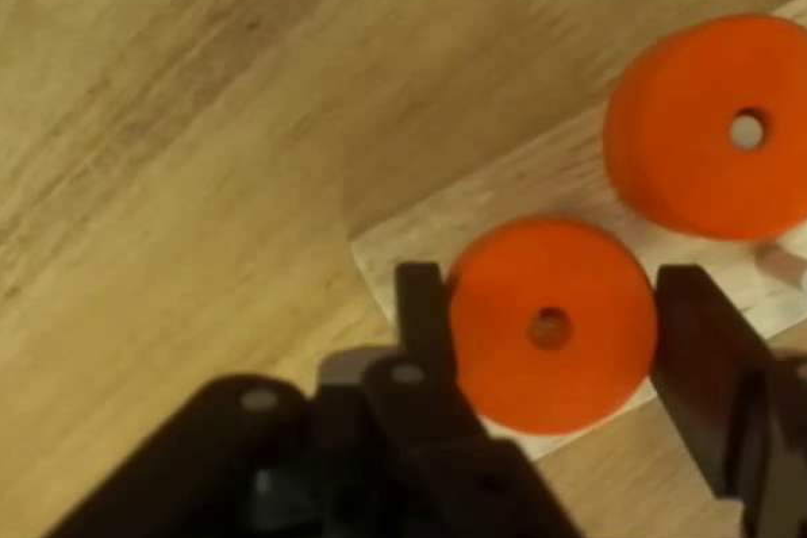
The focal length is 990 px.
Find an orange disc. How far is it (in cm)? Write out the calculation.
Position in the image: (554, 326)
Edges: (538, 218), (569, 432)
Span in pixels = sqrt((569 - 538)^2 + (432 - 218)^2) = 216 px
Physical span ≈ 3.5 cm
Distance = focal length * physical span / span in pixels = 990 * 3.5 / 216 = 16.0 cm
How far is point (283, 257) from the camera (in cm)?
19.4
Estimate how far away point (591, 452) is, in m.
0.200
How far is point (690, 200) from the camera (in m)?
0.160
